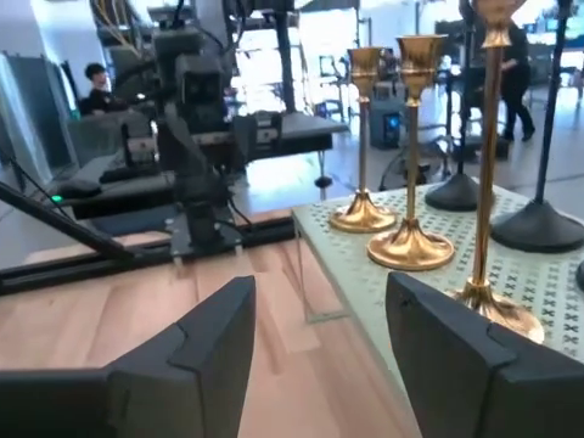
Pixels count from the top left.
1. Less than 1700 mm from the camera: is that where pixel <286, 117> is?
Yep
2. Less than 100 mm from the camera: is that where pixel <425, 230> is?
Nope
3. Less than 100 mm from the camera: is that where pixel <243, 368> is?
Yep
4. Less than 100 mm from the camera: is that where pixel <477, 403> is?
Yep
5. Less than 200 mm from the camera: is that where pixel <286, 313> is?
Nope
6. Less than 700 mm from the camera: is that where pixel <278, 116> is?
Yep
